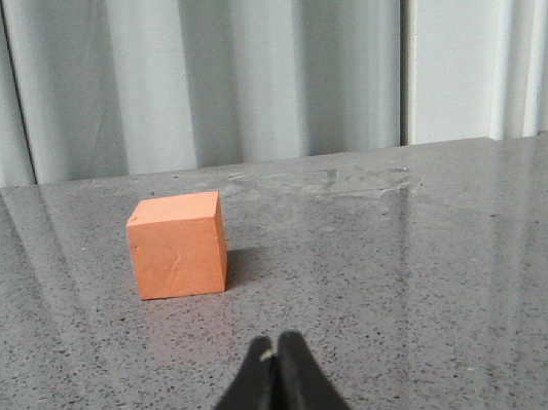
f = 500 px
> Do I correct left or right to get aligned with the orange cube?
left
